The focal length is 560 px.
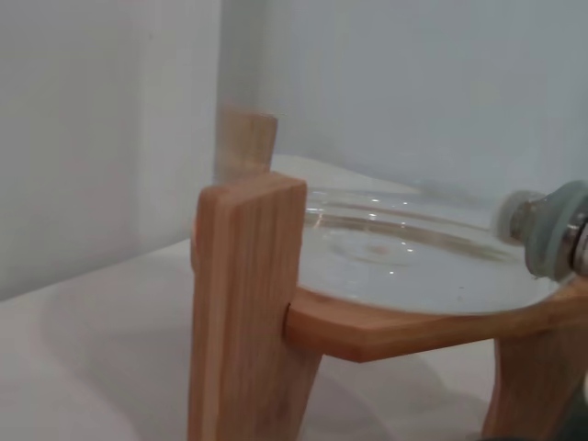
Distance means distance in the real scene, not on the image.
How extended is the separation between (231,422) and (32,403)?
0.145 metres

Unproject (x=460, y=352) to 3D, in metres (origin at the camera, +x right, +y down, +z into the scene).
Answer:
(0.106, 0.080, 0.347)

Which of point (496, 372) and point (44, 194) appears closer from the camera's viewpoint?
point (496, 372)

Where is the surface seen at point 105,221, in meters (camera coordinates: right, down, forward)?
(-0.130, -0.001, 0.400)

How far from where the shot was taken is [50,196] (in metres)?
0.363

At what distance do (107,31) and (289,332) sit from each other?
25.9 cm

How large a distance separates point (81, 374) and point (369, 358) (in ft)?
0.602

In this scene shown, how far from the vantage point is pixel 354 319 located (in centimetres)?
17.2

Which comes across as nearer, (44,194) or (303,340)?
(303,340)

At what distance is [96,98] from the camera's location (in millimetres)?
362

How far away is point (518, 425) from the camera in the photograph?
254 mm

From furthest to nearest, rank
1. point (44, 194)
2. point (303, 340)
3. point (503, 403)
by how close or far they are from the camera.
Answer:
point (44, 194) > point (503, 403) > point (303, 340)

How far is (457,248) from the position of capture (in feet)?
0.761

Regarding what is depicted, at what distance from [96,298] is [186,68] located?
0.568 feet

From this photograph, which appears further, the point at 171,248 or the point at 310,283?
the point at 171,248

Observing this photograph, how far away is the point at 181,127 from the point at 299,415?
10.71 inches

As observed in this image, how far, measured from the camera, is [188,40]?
15.71 inches

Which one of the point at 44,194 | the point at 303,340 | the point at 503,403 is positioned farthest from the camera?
the point at 44,194

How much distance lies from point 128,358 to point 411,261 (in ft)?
0.566

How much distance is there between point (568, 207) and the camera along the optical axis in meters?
0.169

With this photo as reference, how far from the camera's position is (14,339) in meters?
0.314

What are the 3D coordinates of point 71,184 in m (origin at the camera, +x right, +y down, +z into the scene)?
(-0.142, -0.026, 0.370)

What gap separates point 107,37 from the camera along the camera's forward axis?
13.87 inches
